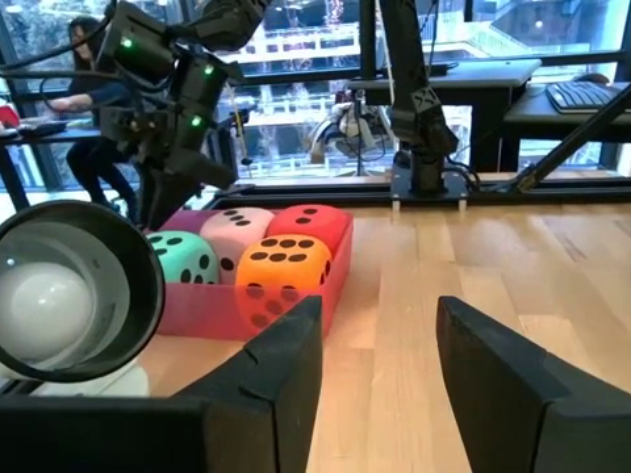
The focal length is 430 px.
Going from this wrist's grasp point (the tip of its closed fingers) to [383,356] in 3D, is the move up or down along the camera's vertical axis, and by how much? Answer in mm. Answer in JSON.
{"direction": "down", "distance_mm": 92}

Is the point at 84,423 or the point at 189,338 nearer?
the point at 84,423

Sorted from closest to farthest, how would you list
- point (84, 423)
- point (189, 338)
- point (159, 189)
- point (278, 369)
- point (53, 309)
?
point (84, 423)
point (278, 369)
point (53, 309)
point (189, 338)
point (159, 189)

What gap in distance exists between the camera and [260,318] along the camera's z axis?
0.413 m

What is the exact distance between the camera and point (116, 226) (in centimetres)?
29.8

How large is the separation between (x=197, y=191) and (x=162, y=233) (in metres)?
0.066

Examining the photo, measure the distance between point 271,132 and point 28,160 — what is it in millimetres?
1841

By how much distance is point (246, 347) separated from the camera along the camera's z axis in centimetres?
7.5

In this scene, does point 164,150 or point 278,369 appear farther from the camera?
point 164,150

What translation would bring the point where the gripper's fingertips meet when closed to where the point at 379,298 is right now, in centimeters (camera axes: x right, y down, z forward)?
(5.7, 5.1, 37.0)

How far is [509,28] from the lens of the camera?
269.9 centimetres

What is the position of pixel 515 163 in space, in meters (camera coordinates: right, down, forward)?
(0.572, -0.208, 1.182)

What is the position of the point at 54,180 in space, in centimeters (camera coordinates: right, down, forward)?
(-199.0, -42.6, 332.9)

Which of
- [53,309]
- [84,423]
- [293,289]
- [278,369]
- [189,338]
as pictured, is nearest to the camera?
[84,423]

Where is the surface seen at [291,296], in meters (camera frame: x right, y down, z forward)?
(-0.022, 0.055, 0.390)

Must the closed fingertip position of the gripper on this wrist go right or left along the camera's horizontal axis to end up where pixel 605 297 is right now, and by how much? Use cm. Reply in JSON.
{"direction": "right", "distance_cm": 30.0}

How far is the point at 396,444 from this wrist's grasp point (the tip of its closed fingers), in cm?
24.1

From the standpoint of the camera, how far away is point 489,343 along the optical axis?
7.6 cm

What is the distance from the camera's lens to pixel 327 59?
9.285ft

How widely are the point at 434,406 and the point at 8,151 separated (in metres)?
2.703

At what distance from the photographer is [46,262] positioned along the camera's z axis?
10.86 inches

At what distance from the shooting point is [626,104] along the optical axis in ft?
1.992

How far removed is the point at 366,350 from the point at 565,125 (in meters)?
0.922

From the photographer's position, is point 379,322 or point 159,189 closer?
point 379,322

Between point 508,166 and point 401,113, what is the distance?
68.0cm

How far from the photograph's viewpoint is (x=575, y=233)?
585mm

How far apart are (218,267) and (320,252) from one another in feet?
0.450
